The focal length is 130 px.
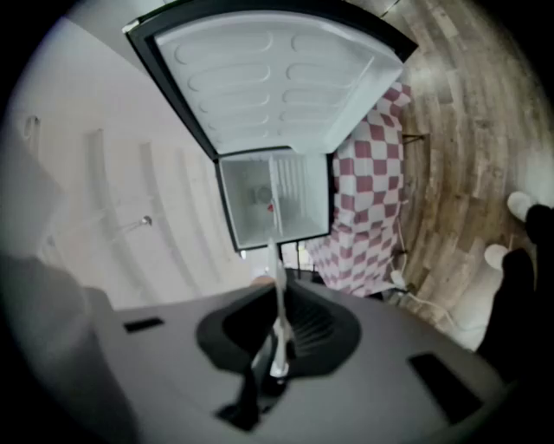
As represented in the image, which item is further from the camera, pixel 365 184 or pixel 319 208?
pixel 319 208

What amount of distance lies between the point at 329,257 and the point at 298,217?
28.9 cm

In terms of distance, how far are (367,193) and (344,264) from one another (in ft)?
1.084

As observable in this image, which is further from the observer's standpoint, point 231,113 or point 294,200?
point 294,200

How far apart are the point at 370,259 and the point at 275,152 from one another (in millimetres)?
671

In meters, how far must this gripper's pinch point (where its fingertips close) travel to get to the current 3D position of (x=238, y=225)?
0.491

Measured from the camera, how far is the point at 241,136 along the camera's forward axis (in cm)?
32.6

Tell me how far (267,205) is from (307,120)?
0.474 meters

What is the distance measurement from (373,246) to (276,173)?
61.3 cm

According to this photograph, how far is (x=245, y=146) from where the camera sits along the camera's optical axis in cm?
35.5

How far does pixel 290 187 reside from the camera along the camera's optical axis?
0.695 metres

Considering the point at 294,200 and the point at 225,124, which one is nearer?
the point at 225,124

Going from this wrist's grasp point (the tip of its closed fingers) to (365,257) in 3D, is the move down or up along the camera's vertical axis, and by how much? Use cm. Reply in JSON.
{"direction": "down", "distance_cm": 13.1}

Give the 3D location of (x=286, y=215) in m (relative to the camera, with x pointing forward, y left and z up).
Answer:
(0.745, -0.040, 0.025)

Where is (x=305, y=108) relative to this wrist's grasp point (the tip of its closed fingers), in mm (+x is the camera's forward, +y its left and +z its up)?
(143, -68, 314)

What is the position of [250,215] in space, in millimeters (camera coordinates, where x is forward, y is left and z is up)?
(717, 159, 24)

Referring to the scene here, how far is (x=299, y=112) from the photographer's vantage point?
261 mm

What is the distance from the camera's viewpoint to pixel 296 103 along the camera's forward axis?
231 millimetres

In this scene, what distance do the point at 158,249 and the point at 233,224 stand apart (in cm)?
331.9

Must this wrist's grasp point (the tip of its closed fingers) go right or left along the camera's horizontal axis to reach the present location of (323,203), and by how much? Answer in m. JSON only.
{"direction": "right", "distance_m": 0.203}

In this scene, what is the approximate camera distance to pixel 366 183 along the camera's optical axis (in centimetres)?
42.4

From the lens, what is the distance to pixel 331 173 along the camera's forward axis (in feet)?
1.664

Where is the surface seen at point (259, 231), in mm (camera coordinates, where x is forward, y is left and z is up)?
(649, 100, -61)

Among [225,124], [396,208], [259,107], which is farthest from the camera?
[396,208]

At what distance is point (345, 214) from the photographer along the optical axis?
1.600 feet

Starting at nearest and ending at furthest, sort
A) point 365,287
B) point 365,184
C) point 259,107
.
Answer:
point 259,107 < point 365,184 < point 365,287

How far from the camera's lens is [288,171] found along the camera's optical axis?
0.664 metres
